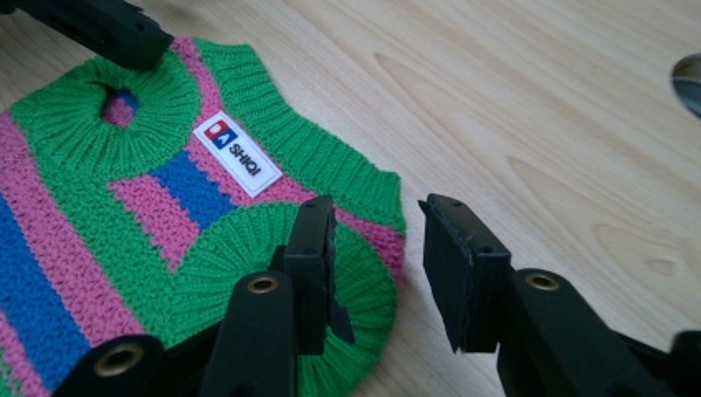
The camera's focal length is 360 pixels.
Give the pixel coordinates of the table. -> (x=538, y=124)
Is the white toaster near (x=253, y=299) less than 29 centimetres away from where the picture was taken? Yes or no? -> Not visible.
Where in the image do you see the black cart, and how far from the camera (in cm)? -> Not in frame.
